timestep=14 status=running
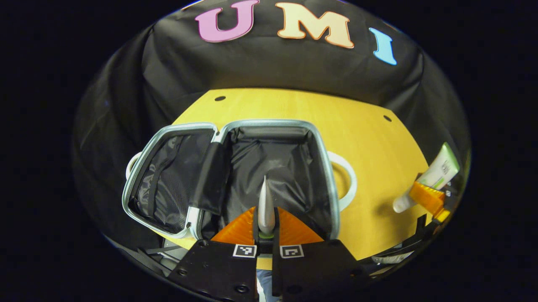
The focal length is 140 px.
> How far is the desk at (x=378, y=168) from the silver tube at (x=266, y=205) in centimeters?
Around 37.5cm
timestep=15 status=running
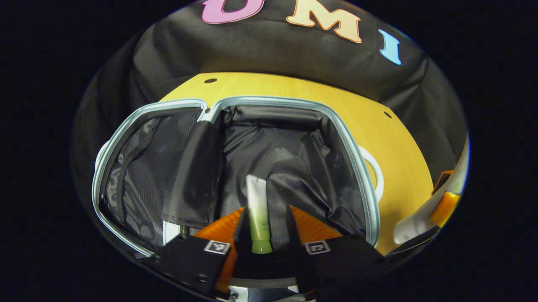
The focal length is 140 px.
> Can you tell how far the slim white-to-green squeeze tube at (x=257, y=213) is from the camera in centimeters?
Around 14.8cm
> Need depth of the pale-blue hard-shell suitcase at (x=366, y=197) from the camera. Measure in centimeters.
Around 13.0cm
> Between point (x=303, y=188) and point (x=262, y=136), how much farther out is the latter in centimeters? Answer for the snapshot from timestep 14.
Around 6.9cm
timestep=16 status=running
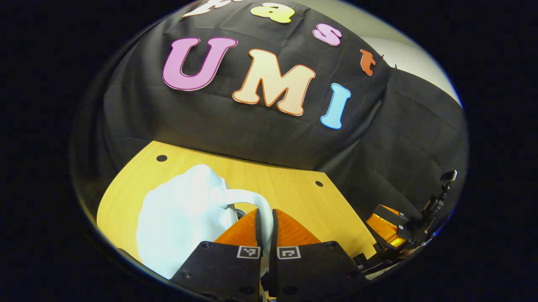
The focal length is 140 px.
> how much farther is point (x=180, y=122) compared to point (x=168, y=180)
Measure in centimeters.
Around 12.1cm
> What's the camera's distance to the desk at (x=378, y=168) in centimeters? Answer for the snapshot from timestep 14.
Around 29.6cm
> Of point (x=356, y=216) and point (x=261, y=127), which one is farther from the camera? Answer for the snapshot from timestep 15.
Point (x=261, y=127)
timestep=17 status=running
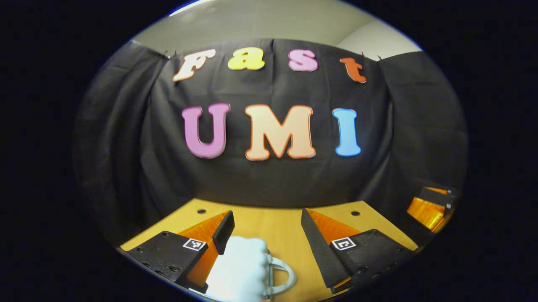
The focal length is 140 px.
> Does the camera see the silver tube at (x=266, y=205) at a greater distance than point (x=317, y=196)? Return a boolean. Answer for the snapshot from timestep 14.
False
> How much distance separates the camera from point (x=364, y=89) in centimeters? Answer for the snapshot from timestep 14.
Around 48.6cm
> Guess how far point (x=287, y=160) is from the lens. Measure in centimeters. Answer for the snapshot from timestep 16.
Around 75.9cm
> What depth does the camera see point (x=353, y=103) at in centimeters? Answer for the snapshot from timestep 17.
Around 59.9cm
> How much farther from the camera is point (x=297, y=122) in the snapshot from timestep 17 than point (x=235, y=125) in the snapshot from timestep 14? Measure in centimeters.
32.0cm
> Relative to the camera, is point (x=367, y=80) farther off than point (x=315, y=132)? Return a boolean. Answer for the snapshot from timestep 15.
True
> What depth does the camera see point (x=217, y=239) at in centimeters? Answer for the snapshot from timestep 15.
Around 7.1cm
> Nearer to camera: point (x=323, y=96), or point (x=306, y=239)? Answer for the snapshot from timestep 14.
Point (x=306, y=239)
